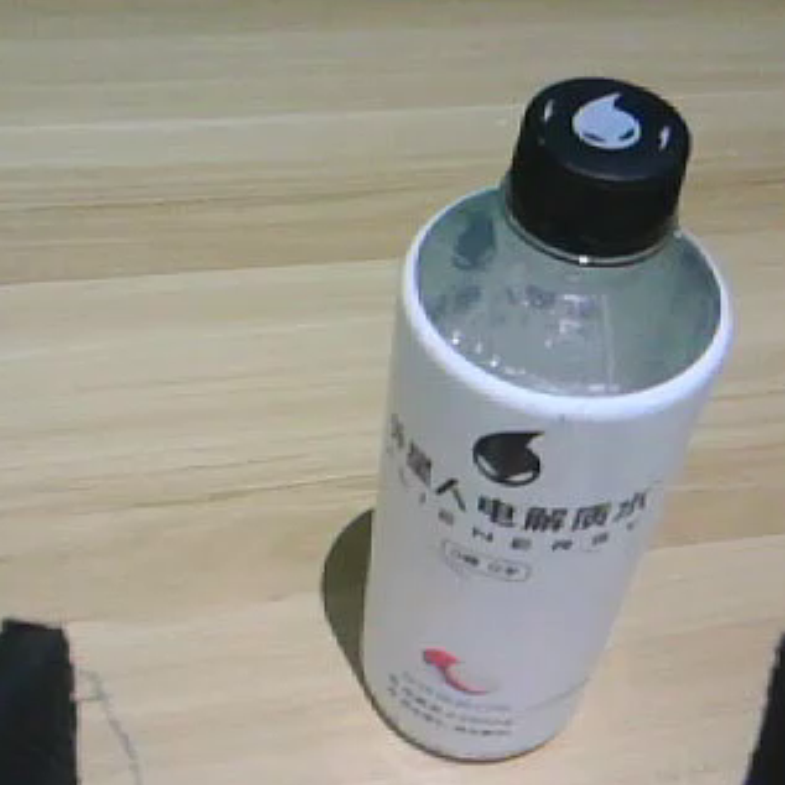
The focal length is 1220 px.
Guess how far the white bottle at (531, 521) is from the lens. It's roughly 24.2 centimeters from the lens.
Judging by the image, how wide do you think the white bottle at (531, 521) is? I'd put it at 6.0 centimeters.
